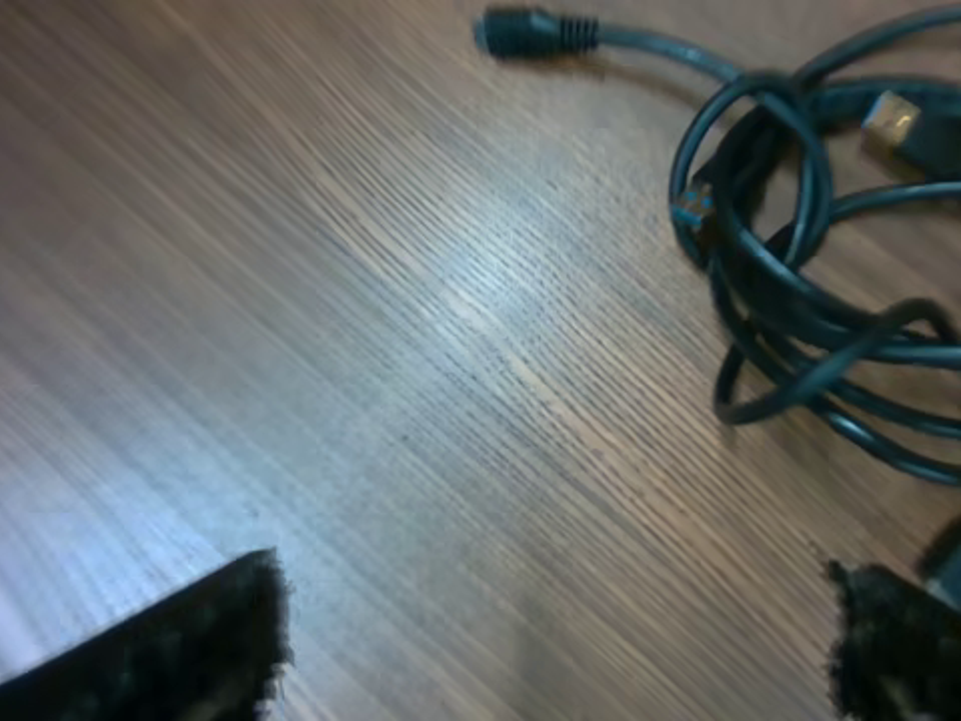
**How far sideways, vertically and forward or back is the plug at (517, 31) from the tool tip in millimeters? No need to be exact.**
I'd say 19 millimeters to the left, 77 millimeters up and 177 millimeters forward.

